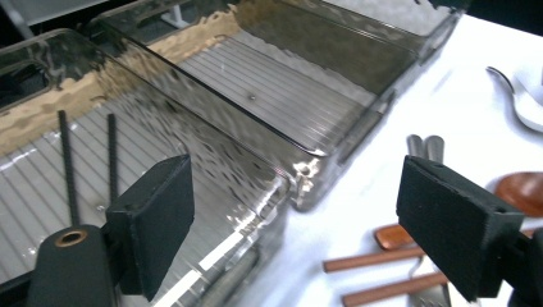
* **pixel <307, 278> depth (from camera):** 0.194 metres
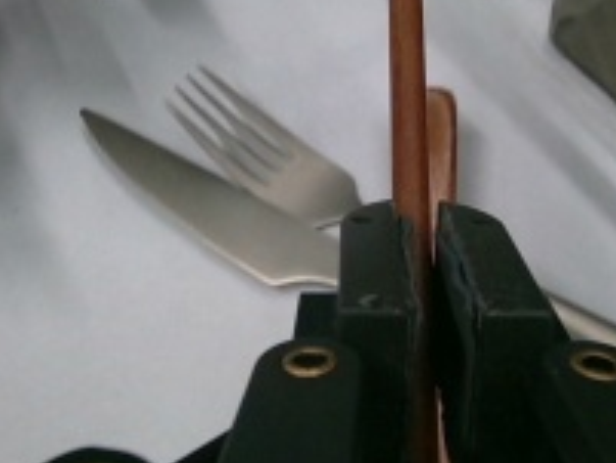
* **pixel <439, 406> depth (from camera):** 0.087 metres
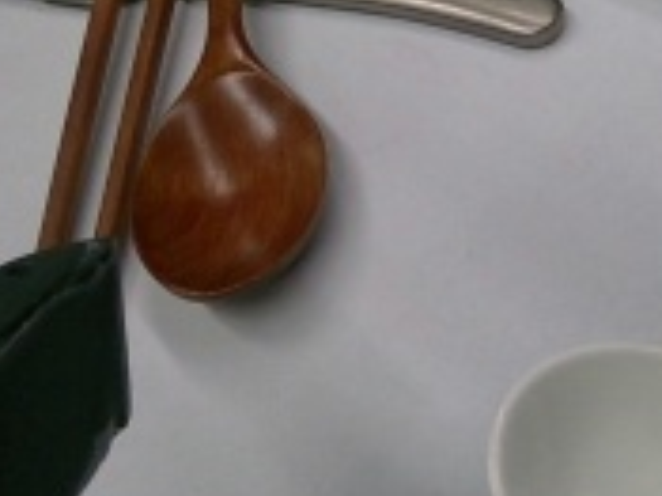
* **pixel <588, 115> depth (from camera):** 0.174 metres
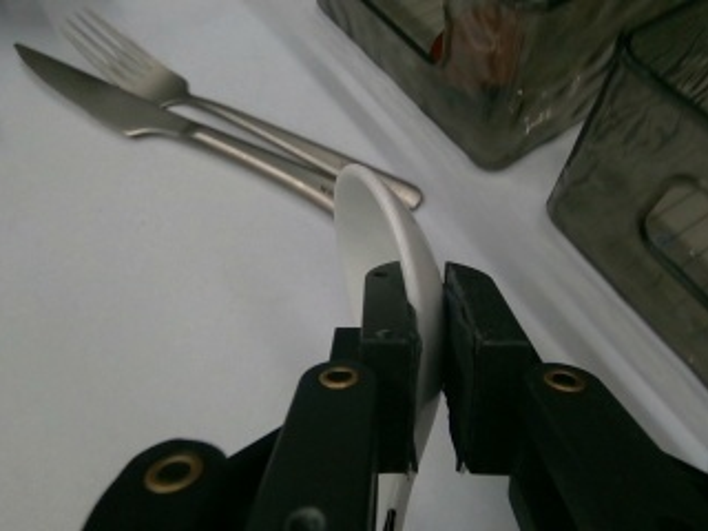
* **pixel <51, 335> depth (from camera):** 0.185 metres
